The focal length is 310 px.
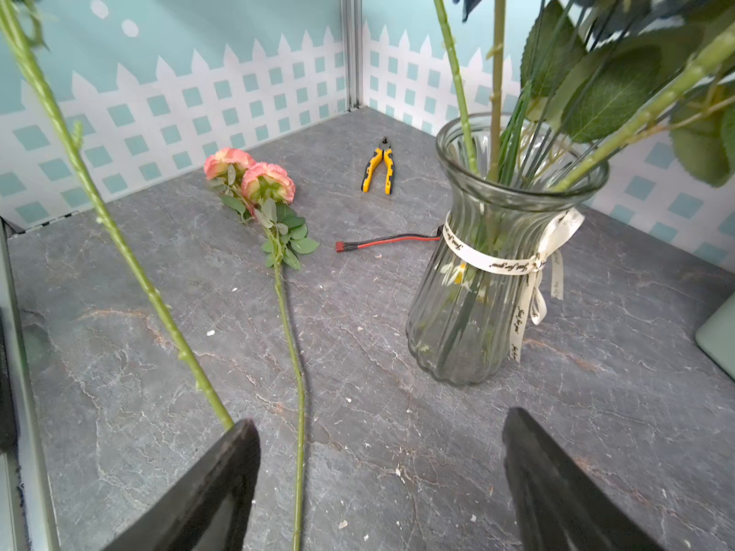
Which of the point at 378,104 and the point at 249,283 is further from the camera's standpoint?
the point at 378,104

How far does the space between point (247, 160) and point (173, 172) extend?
0.255 metres

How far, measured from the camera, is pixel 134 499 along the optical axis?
256 mm

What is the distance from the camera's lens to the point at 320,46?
0.706m

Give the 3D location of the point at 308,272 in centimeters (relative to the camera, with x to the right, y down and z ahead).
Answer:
(-7.9, -0.5, 41.6)

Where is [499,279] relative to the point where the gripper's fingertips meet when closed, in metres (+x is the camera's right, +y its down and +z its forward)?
(0.094, -0.045, 0.128)

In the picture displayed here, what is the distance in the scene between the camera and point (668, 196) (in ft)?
1.498

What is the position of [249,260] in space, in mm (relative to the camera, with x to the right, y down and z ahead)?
(-162, -20, 430)

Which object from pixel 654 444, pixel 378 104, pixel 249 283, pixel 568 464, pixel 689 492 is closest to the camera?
pixel 568 464

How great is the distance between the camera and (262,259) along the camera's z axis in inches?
17.00

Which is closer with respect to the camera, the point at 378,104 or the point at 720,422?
the point at 720,422

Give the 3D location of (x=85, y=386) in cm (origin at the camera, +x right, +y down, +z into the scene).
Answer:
(-28.0, 10.3, 31.6)

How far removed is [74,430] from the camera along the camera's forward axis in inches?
11.42

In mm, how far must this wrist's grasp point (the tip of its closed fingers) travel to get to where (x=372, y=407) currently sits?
217

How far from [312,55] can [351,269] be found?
55.7cm

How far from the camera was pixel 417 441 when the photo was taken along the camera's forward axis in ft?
0.925

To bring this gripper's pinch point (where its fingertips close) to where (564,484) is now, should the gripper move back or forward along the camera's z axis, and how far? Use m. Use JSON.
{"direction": "back", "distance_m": 0.030}

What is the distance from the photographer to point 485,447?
0.911ft

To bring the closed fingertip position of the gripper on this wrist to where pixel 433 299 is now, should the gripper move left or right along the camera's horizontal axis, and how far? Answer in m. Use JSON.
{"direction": "right", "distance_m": 0.054}

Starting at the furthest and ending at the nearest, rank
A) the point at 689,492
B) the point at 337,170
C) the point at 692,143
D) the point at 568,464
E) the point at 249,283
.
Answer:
the point at 337,170 → the point at 249,283 → the point at 689,492 → the point at 692,143 → the point at 568,464

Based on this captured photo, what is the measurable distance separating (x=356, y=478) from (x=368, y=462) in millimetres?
15

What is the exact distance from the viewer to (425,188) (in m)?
0.541

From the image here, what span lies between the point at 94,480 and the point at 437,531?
0.924 feet

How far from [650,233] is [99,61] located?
919 millimetres

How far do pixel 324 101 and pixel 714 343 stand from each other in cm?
82.7

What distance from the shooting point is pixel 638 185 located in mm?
477

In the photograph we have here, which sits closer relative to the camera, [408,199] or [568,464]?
[568,464]
